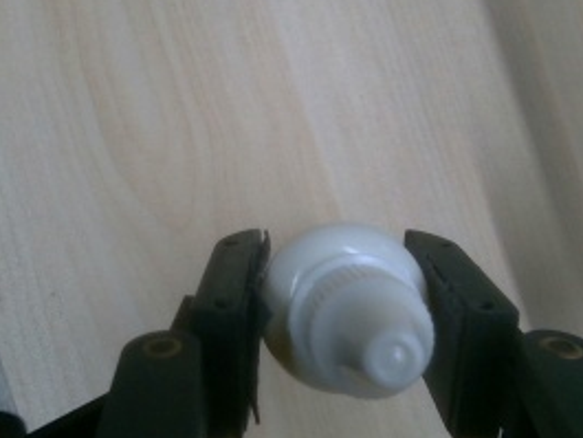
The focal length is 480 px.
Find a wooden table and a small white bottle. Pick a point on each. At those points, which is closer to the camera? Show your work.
Wooden table: pixel (108, 113), depth ~ 14.3 cm
Small white bottle: pixel (350, 311), depth ~ 7.2 cm
Comparison: 7.2 < 14.3
Closer to the camera: small white bottle
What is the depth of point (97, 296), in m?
0.143
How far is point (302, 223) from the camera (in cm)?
14.8
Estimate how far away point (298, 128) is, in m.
0.148
